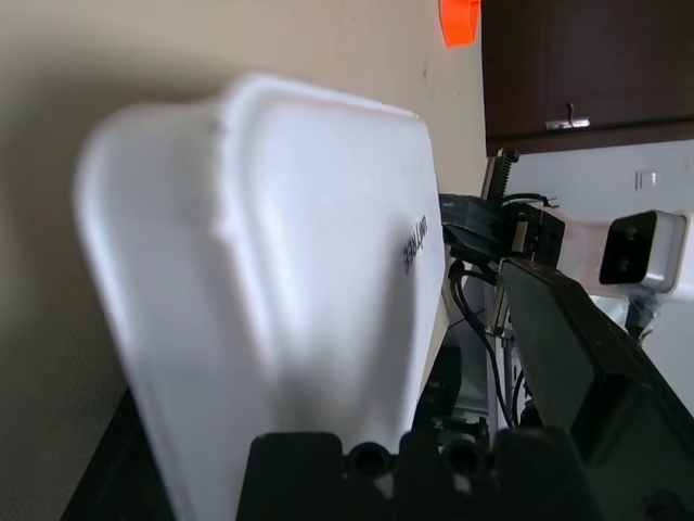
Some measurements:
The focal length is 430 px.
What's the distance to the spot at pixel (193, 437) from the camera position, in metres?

about 0.074 m

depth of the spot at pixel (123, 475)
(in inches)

about 2.6 in

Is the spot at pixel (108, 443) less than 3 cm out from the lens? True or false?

false

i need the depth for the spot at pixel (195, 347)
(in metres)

about 0.071 m

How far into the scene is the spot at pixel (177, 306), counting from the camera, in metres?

about 0.070 m

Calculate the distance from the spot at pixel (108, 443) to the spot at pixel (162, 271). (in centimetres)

about 2.9 cm

